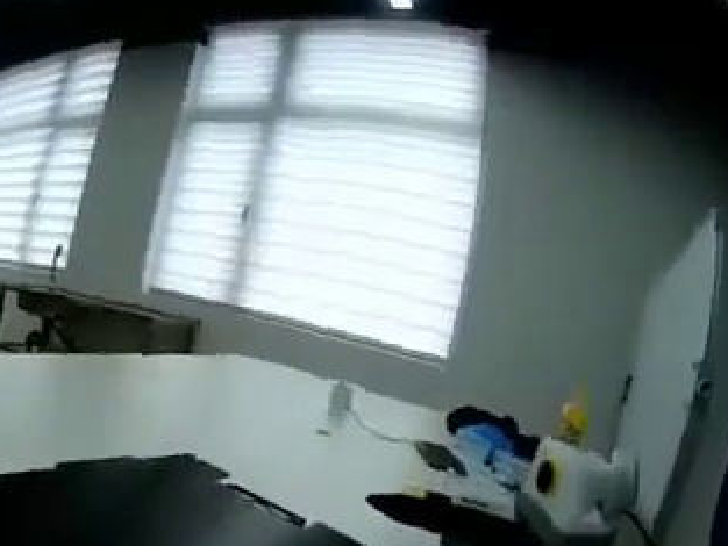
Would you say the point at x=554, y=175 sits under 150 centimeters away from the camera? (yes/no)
No
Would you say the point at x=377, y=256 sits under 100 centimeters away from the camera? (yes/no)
No
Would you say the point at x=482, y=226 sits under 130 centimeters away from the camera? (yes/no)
No
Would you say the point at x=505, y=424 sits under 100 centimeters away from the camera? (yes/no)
No
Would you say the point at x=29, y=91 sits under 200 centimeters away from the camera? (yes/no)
No
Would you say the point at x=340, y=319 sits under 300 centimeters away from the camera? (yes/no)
Yes
